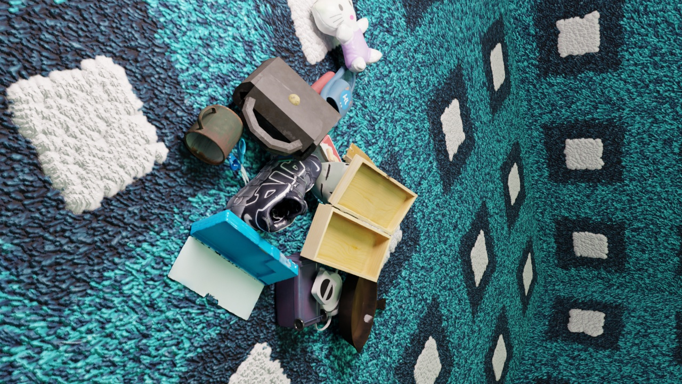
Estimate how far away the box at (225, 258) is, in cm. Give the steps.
Edge pixels: (194, 221), (273, 283)
Real size across the line of sight ≈ 20.1 cm
Size in the image = √((273 - 194)² + (283 - 221)²) = 100 px
Focal length ≈ 490 px
Distance from the camera = focal length · real size / size in the image = 490 · 20.1 / 100 = 98.5 cm
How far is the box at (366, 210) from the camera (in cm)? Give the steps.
Edge pixels: (374, 164), (326, 265)
Real size across the line of sight ≈ 26.1 cm
Size in the image = √((374 - 326)² + (265 - 164)²) = 112 px
Distance from the camera = focal length · real size / size in the image = 490 · 26.1 / 112 = 114.2 cm
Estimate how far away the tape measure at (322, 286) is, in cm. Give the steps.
Edge pixels: (332, 277), (315, 299)
Real size across the line of sight ≈ 6.3 cm
Size in the image = √((332 - 315)² + (299 - 277)²) = 28 px
Distance from the camera = focal length · real size / size in the image = 490 · 6.3 / 28 = 110.2 cm
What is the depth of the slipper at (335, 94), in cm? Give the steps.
Edge pixels: (355, 72), (328, 103)
Real size across the line of sight ≈ 10.2 cm
Size in the image = √((355 - 328)² + (103 - 72)²) = 41 px
Distance from the camera = focal length · real size / size in the image = 490 · 10.2 / 41 = 121.9 cm
